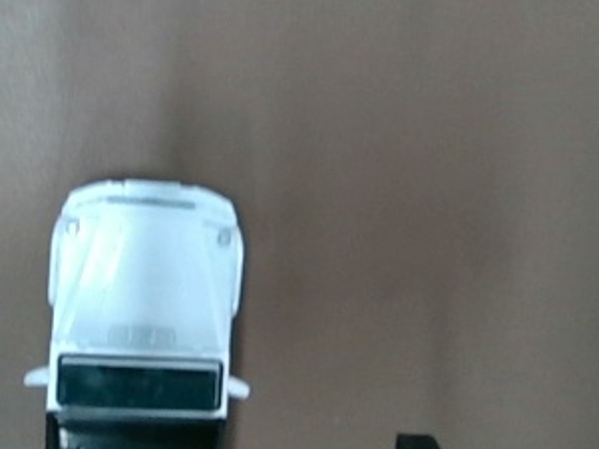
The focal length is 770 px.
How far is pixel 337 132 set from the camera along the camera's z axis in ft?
0.75

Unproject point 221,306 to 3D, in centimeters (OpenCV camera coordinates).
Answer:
(-2.1, 2.2, 20.6)

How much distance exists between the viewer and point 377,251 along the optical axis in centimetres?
23.8

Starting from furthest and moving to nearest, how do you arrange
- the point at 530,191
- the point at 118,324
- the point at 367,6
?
the point at 530,191, the point at 367,6, the point at 118,324

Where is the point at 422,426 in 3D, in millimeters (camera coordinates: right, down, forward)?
(38, 63, 252)

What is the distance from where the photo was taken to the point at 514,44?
0.761ft

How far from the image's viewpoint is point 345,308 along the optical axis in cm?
24.0

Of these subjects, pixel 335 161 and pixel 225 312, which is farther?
pixel 335 161

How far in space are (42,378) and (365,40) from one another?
5.37 inches

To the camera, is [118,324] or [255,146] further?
[255,146]

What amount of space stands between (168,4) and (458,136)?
94mm

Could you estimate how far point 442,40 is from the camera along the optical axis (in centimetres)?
22.8

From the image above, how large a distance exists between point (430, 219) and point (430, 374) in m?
0.05

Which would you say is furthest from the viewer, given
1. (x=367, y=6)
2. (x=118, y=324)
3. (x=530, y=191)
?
(x=530, y=191)

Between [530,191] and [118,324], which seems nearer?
[118,324]

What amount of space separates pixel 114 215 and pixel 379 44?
91 millimetres

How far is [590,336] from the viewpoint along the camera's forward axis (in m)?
0.26

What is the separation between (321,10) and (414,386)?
120 millimetres

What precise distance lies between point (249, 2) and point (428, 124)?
0.06 m

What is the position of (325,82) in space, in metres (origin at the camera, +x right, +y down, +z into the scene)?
(0.007, -0.042, 0.224)

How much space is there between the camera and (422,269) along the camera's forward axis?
242 millimetres

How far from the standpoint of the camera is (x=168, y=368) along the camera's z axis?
19.9 centimetres

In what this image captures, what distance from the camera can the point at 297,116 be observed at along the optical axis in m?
0.23
